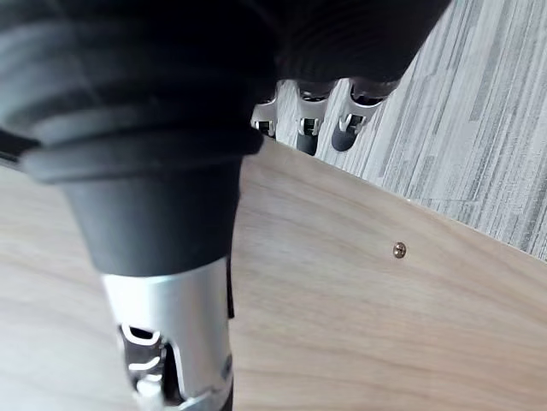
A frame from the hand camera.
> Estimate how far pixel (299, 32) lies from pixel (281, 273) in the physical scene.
about 0.105 m
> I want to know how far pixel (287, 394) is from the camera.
about 0.140 m
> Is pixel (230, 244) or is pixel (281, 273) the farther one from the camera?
pixel (281, 273)
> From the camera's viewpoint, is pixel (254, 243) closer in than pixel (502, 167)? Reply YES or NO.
YES
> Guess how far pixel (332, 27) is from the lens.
about 0.061 m
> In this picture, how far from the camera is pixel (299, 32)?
about 0.060 m
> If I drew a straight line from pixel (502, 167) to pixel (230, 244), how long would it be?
about 0.852 m
